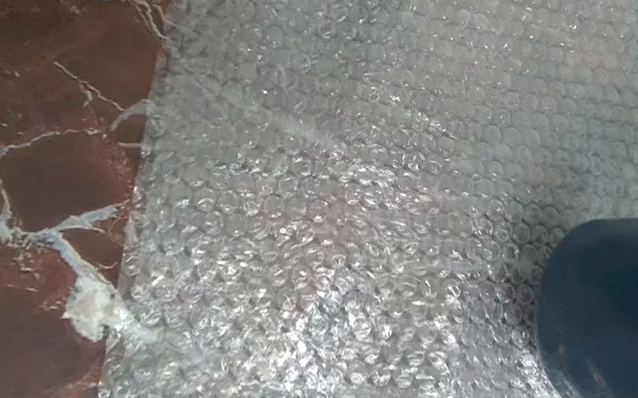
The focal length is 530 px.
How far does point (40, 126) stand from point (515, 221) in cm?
22.8

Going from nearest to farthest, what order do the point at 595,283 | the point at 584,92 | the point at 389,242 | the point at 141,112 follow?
the point at 595,283 < the point at 141,112 < the point at 389,242 < the point at 584,92

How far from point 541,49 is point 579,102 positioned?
35mm

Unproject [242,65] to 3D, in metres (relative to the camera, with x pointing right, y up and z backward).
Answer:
(-0.036, 0.061, -0.245)

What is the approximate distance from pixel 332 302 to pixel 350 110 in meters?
0.085

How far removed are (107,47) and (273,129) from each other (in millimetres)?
81

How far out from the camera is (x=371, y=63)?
25.8cm

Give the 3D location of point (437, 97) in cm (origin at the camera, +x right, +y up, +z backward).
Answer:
(6.1, 5.0, -26.4)

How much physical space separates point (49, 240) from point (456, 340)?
18.8 centimetres

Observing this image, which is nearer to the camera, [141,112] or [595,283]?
[595,283]

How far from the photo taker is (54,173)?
0.746ft

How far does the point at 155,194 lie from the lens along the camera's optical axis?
234mm

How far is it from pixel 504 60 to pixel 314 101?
0.353ft

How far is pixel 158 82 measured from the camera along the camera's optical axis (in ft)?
0.775

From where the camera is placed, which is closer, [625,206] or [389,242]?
[389,242]

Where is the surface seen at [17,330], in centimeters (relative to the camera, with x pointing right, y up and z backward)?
(-12.0, -4.7, -22.3)

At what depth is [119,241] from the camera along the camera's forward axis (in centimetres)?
23.3

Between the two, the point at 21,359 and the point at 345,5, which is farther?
the point at 345,5

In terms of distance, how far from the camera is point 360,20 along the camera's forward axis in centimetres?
25.8

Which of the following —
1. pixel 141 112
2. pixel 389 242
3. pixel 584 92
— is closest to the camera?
pixel 141 112

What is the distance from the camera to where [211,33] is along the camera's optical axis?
241 mm

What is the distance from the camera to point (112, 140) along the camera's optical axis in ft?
0.763

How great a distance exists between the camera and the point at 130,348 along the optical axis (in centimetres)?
23.2
